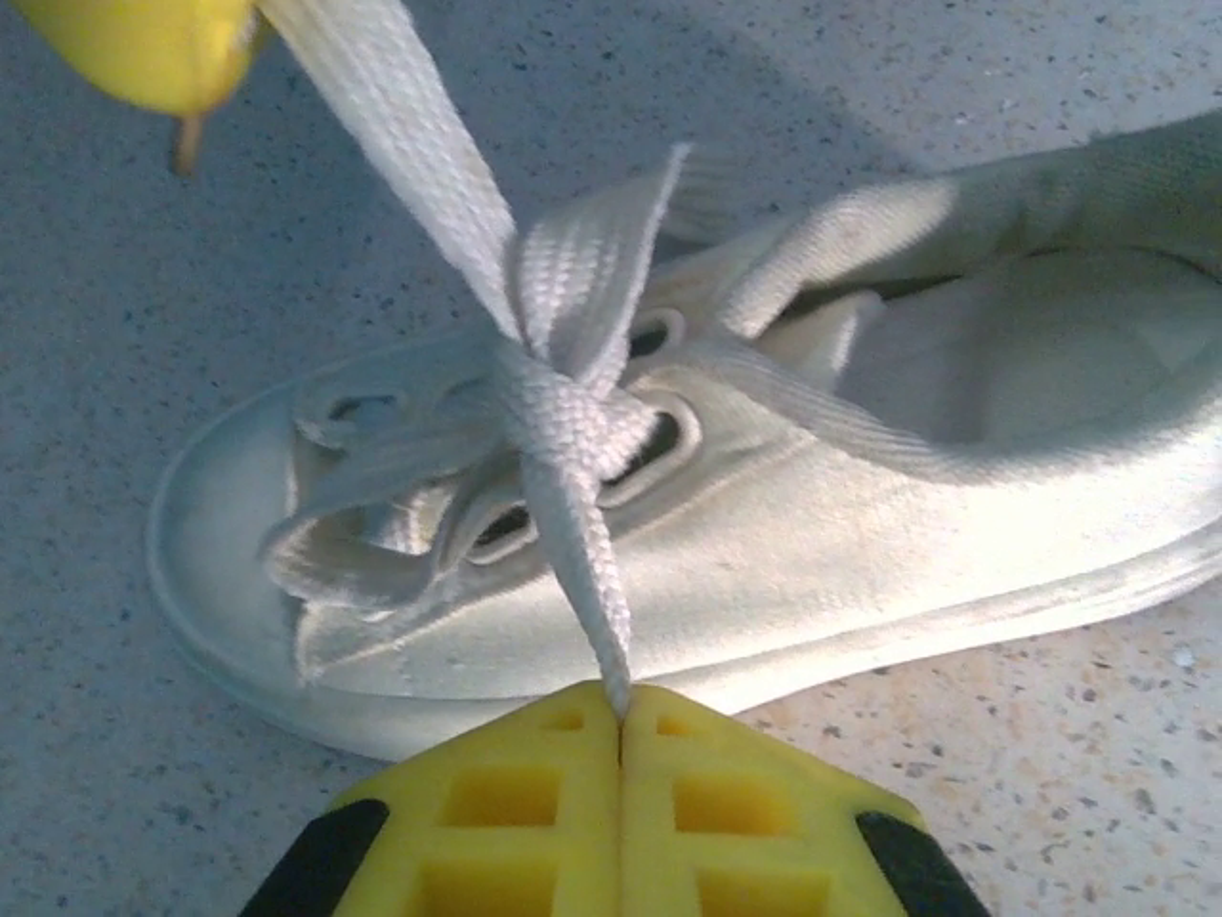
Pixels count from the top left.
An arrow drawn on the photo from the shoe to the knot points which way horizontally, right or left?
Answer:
left
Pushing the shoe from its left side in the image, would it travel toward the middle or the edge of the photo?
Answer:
the edge
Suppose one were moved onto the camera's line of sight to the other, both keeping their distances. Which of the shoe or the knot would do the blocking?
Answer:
the knot
